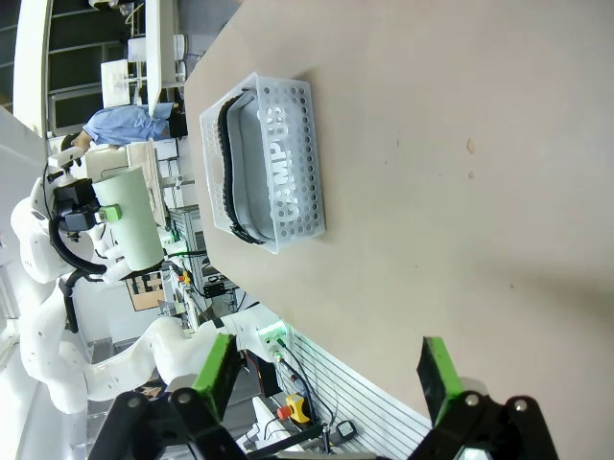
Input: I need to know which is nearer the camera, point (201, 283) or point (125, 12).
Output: point (201, 283)
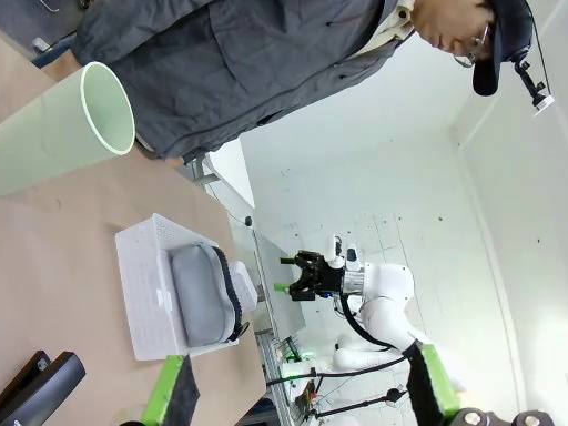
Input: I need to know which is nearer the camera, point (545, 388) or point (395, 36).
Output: point (395, 36)
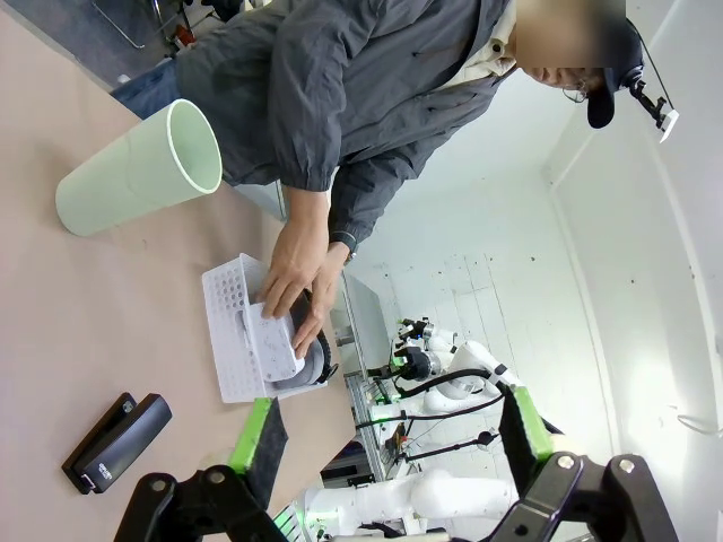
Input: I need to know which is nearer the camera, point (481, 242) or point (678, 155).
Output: point (678, 155)
